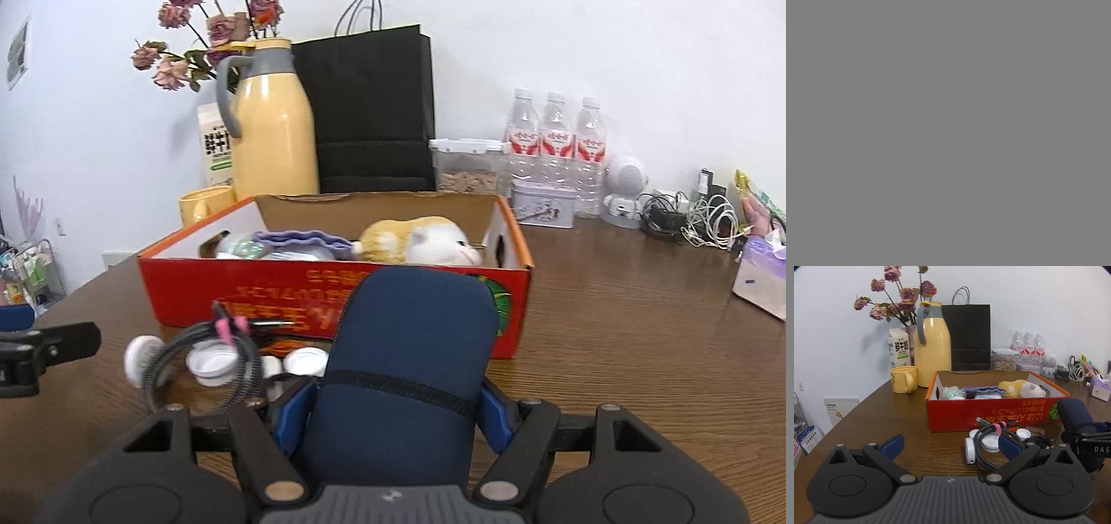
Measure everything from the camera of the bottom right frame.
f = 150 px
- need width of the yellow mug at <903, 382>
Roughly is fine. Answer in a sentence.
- That'd be about 9 centimetres.
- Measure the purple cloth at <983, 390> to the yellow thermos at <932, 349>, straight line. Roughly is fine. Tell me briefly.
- Best guess: 25 centimetres.
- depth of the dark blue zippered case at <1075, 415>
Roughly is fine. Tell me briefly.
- Around 17 centimetres.
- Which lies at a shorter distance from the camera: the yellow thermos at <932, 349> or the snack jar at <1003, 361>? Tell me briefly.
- Closer: the yellow thermos
